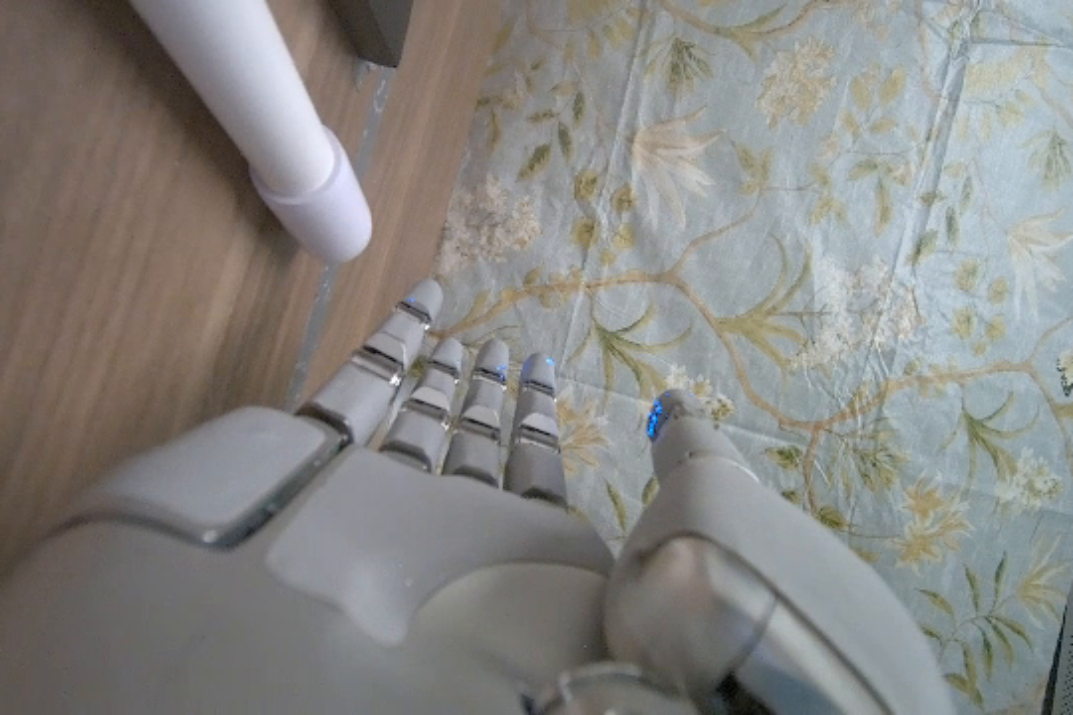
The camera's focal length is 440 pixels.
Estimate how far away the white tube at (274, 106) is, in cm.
12.9
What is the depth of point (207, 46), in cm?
10.4
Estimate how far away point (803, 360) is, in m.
0.49
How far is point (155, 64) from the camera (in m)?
0.12
